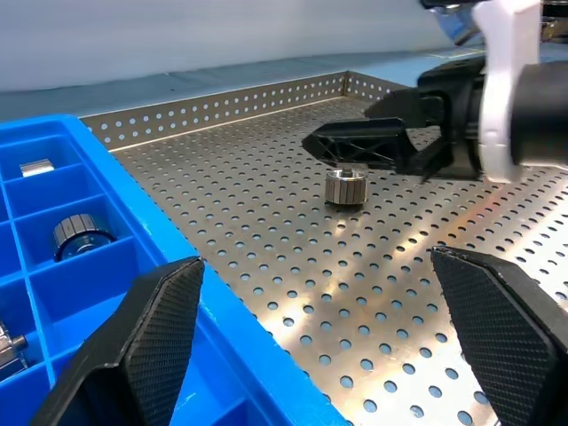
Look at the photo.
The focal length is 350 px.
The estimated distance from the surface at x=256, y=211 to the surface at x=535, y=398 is 225mm.
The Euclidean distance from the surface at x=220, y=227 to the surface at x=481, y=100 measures 178mm.
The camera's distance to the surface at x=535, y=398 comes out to 63mm.
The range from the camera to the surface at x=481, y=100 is 156mm.
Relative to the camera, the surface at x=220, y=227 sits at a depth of 256mm.
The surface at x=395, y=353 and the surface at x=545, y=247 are 162mm apart.
